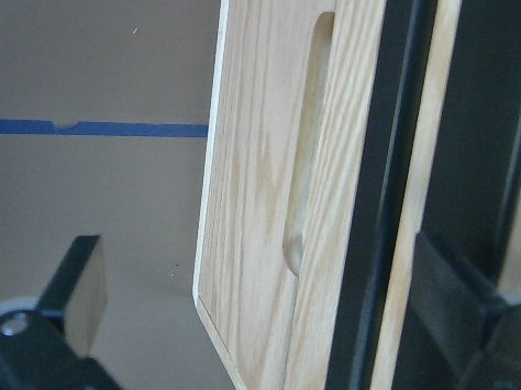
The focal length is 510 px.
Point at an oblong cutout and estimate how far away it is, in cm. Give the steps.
Location: (310, 148)
Edge pixels: (289, 268), (325, 12)
Size in pixels = sqrt((325 - 289)^2 + (268 - 12)^2) = 259 px
Real size: about 12.4 cm
Depth = focal length * real size / size in pixels = 510 * 12.4 / 259 = 24.4 cm
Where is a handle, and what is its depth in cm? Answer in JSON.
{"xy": [398, 138], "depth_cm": 12.8}
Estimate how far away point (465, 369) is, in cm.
11.2
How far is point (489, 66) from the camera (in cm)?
13.1
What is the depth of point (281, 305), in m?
0.259
